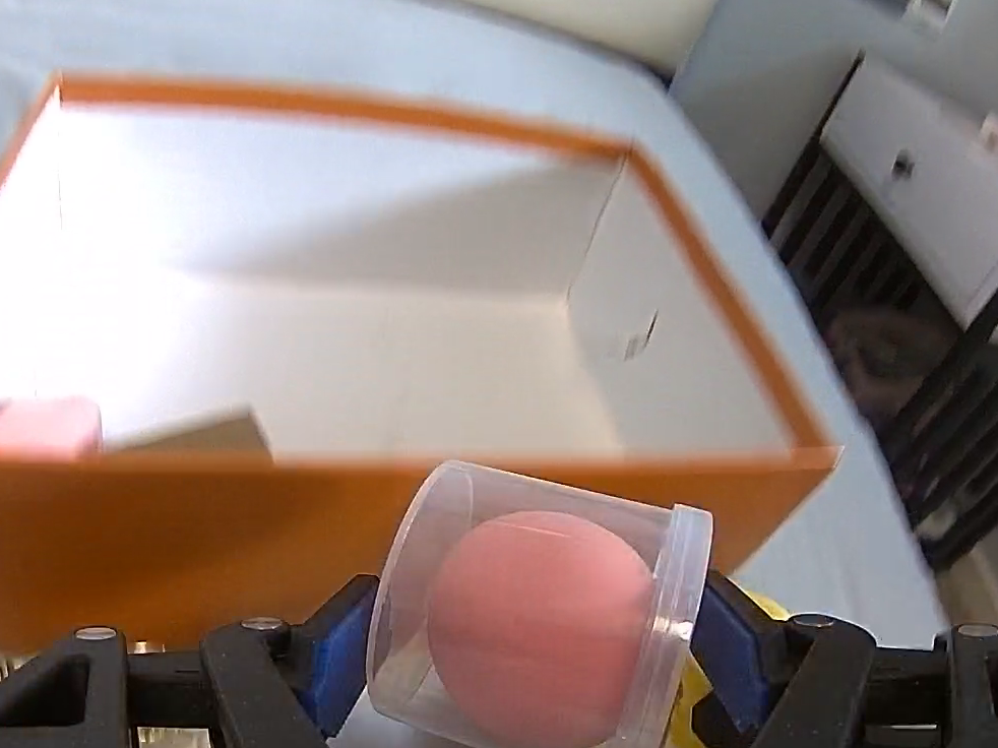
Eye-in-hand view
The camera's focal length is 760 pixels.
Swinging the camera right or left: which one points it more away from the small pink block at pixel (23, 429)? Right.
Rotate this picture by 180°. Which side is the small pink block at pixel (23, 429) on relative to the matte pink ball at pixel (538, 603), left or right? Right.
